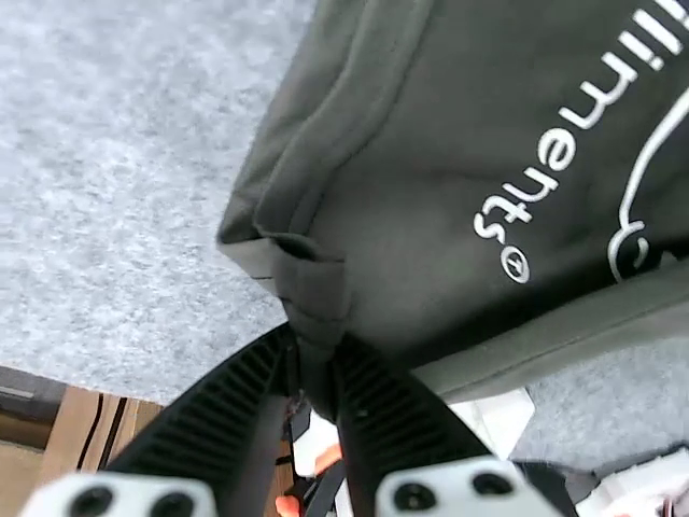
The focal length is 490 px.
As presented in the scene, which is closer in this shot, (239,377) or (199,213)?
(239,377)

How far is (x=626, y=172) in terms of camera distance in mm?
151

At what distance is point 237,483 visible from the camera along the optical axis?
81mm

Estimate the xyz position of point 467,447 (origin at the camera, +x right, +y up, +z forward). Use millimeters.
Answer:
(23, -33, 84)

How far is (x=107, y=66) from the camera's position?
119mm

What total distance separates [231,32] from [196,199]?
1.85 inches

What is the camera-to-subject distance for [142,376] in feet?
0.599

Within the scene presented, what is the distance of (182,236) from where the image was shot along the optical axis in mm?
149

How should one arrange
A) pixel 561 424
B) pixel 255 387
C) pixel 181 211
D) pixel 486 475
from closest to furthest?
pixel 486 475 → pixel 255 387 → pixel 181 211 → pixel 561 424

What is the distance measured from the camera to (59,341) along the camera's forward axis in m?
0.167

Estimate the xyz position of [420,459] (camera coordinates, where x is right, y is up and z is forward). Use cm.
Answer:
(1.5, -3.5, 8.2)

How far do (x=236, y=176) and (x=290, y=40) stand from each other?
39mm

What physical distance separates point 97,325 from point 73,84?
81mm

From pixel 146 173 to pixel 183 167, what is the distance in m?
0.010

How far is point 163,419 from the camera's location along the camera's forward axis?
91mm

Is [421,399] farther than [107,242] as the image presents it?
No

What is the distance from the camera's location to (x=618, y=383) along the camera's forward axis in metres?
0.250
